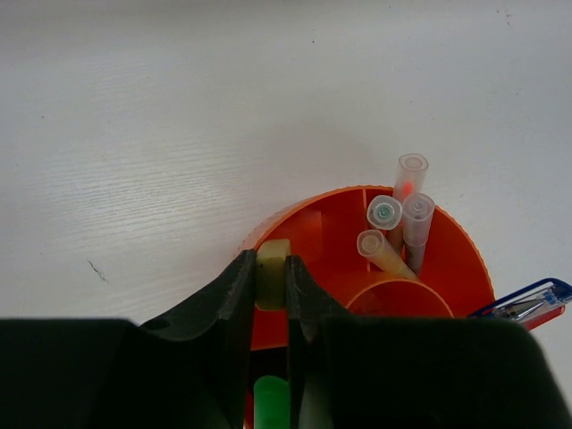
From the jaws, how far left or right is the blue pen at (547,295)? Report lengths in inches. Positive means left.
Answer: -5.1
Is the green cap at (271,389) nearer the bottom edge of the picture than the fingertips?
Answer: yes
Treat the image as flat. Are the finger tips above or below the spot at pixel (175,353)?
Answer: above
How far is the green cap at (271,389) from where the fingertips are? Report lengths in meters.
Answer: 0.056
